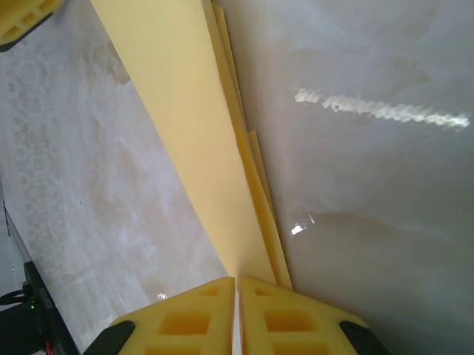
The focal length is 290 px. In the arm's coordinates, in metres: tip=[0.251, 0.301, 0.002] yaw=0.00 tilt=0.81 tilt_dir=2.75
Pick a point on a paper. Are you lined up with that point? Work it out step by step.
Paper: pixel (192, 126)
Where the gripper would land, going straight down: (243, 288)
Gap right in the image ≈ -0.014 m
Gap up in the image ≈ 0.052 m
Image right, in the arm's axes = (cos(yaw), sin(yaw)) = (cos(0.00), sin(0.00)) = (1.000, 0.000)
Image up, in the arm's axes = (-sin(yaw), cos(yaw)) = (0.000, 1.000)
Move = gap right × image right + gap up × image up = -0.014 × (1.000, 0.000) + 0.052 × (0.000, 1.000) = (-0.014, 0.052) m
Goal = tip + move = (0.251, 0.301) + (-0.014, 0.052) = (0.237, 0.353) m
Distance to move = √((-0.014)² + 0.052²) = 0.054 m
Lined up (within 0.02 m)? 0.054 ≥ 0.02, so no
